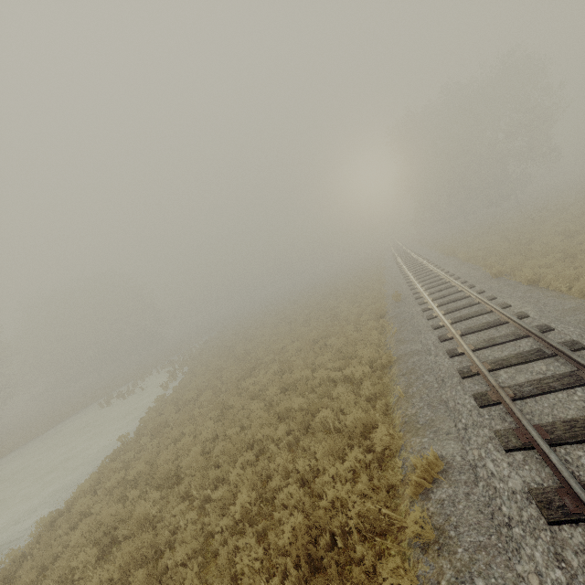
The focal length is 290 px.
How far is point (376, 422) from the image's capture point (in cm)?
705

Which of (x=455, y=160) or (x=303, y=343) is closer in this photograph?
(x=303, y=343)

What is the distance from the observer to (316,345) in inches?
608

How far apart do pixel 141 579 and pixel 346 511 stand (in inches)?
158

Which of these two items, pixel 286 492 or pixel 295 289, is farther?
pixel 295 289

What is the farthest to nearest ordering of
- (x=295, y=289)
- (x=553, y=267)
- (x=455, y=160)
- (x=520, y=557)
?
(x=295, y=289) → (x=455, y=160) → (x=553, y=267) → (x=520, y=557)

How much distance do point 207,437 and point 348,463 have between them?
6642mm

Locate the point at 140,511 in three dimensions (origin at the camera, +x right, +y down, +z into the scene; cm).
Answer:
(-389, 560, 748)

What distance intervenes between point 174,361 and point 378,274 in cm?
2502

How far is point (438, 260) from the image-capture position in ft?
76.0

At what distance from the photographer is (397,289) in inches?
787

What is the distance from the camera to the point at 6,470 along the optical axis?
20.7 meters

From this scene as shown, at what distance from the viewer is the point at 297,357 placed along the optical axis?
15922 mm

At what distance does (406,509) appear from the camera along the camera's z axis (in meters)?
4.87

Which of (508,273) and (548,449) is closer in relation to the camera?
(548,449)

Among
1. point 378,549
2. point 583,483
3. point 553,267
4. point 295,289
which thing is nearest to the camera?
point 583,483

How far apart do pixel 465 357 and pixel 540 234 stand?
1542 centimetres

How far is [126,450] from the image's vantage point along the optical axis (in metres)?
12.8

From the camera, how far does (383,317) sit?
1616cm
